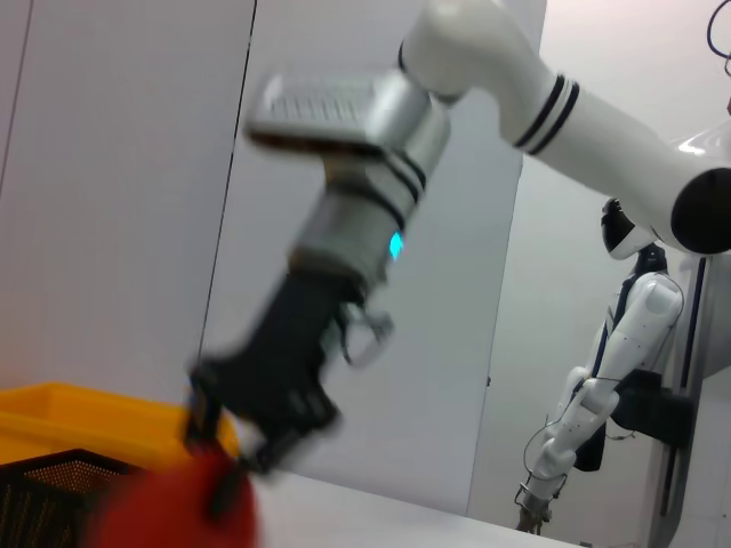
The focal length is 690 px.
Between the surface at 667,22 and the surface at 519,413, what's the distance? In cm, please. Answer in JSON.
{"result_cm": 147.0}
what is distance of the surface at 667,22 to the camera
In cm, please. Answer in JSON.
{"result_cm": 244.3}
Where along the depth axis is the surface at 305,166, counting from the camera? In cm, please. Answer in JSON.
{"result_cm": 99.1}
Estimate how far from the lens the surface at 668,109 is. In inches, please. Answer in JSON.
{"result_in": 96.0}
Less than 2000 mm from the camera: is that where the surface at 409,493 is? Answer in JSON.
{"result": true}
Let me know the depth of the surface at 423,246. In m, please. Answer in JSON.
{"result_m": 0.950}
